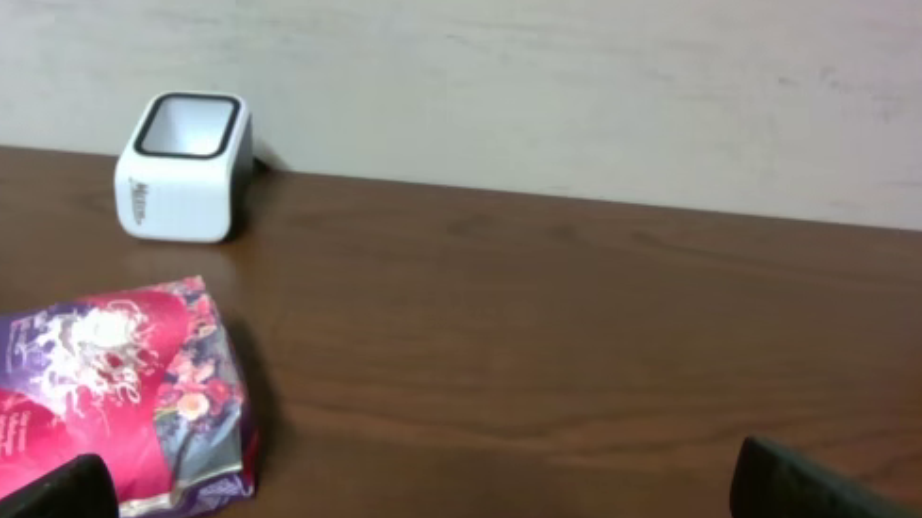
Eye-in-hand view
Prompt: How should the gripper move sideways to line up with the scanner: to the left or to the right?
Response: left

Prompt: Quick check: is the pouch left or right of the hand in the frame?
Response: left

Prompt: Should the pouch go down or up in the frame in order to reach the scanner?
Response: up

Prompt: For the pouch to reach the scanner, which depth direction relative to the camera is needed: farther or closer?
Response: farther

